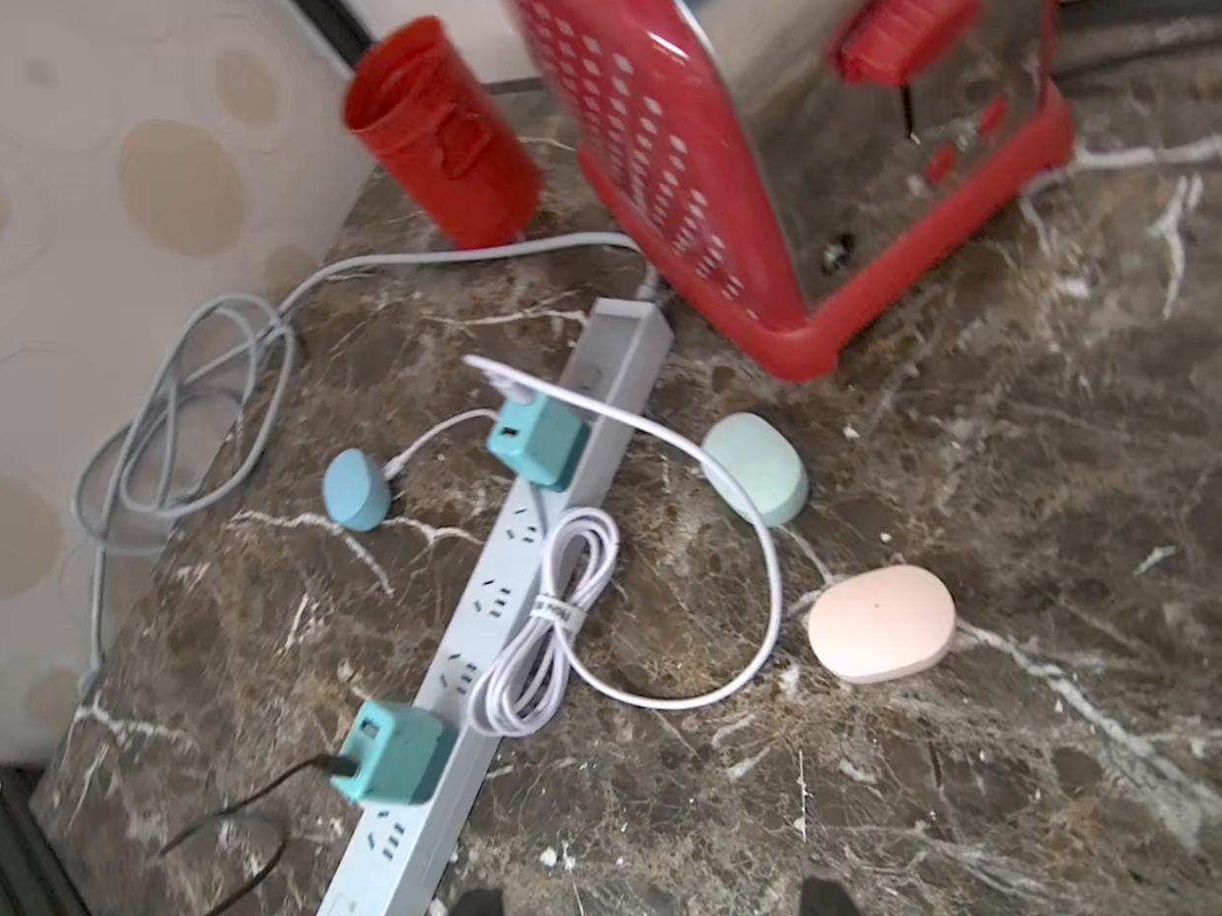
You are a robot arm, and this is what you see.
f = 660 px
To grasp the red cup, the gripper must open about eight centimetres.
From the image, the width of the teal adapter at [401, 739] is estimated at five centimetres.
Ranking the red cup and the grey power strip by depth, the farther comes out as the red cup.
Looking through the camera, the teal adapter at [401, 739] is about thirty-one centimetres away.
